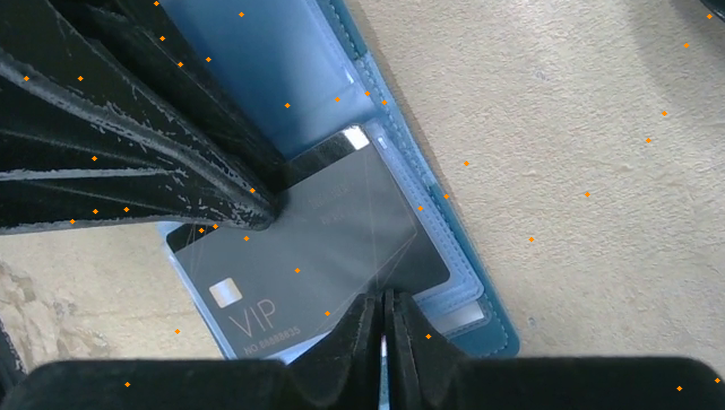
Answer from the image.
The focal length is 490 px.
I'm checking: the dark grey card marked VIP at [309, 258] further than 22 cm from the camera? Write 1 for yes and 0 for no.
0
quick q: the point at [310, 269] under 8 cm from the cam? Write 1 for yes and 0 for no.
0
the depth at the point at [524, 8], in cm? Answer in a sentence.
The depth is 12.9 cm.
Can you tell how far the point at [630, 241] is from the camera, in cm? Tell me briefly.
Depth: 13.1 cm.
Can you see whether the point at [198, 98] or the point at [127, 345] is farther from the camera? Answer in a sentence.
The point at [127, 345] is deeper.
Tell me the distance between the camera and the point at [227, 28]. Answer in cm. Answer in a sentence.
It's 14.9 cm away.
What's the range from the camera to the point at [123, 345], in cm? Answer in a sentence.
It's about 21.1 cm away.
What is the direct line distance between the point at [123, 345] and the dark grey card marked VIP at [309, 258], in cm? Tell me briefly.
Estimated: 10.7 cm.
